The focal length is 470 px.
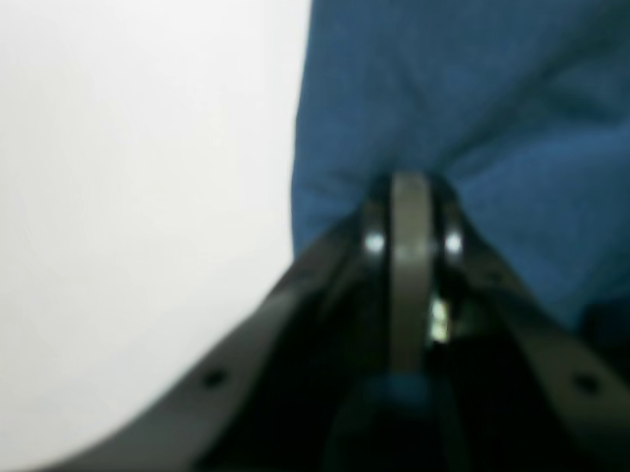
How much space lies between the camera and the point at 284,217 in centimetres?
11.9

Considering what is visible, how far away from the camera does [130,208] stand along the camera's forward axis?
0.379 feet

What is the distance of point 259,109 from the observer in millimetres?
113

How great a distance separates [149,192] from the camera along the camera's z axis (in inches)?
4.53

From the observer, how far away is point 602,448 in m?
0.049

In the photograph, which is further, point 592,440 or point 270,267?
point 270,267

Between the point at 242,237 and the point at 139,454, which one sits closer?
the point at 139,454

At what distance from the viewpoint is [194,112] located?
0.112 metres

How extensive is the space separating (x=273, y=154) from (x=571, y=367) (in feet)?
0.264

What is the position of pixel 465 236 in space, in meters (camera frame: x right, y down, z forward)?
(0.032, 0.000, 0.094)

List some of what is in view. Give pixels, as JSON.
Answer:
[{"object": "t-shirt", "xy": [529, 73]}]

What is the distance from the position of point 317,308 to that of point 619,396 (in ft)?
0.156

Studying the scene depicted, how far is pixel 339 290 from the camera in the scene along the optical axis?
0.087m

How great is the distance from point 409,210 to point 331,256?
2.0 cm

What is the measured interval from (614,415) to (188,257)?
9.6 cm

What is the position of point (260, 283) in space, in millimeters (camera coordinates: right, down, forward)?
(-13, 12, 123)

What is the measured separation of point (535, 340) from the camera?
6.7 cm
